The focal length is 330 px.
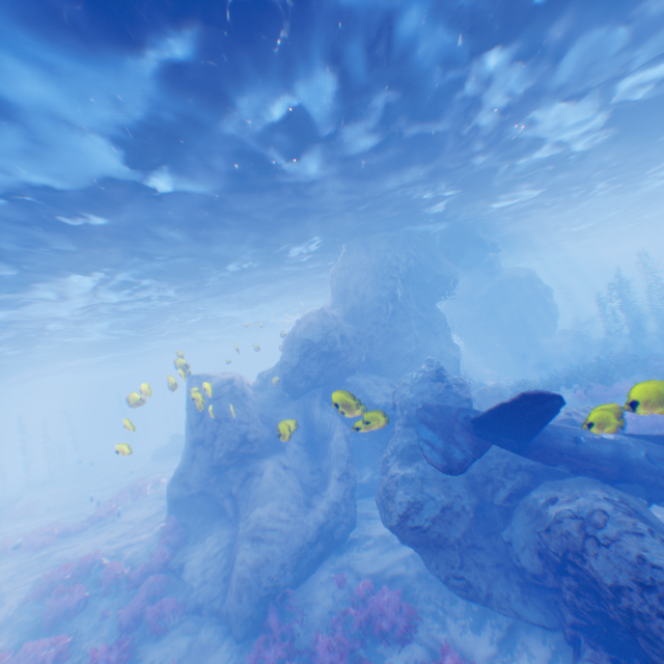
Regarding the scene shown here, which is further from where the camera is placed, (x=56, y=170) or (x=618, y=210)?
(x=618, y=210)

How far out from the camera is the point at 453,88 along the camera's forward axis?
952 cm

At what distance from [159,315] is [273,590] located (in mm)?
22960

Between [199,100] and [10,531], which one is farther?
[10,531]

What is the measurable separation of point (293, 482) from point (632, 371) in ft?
56.2

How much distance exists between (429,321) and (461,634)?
16.0 metres

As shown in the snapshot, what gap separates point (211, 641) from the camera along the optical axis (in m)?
10.3

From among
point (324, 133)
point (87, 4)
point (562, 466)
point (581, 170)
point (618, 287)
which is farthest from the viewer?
point (618, 287)

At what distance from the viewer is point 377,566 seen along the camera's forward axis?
11.4m

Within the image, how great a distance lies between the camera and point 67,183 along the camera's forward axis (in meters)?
9.55

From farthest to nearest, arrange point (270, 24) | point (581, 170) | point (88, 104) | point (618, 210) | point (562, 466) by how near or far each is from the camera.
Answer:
1. point (618, 210)
2. point (581, 170)
3. point (562, 466)
4. point (88, 104)
5. point (270, 24)

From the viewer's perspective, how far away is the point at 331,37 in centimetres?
711

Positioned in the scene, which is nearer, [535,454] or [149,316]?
[535,454]

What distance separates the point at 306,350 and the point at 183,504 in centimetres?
865

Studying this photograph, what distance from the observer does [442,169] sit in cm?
1416

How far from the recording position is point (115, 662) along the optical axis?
9.92m

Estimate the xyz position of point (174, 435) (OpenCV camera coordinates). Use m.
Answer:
(-16.44, 10.80, 34.72)

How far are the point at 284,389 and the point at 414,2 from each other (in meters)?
13.9

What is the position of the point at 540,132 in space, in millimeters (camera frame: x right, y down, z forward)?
(8180, -7853, 13055)

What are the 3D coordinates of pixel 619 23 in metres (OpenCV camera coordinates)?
(7.47, -8.00, 8.61)

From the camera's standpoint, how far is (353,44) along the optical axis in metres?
7.38

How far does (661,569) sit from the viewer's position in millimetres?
5590

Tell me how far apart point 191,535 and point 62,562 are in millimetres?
6421
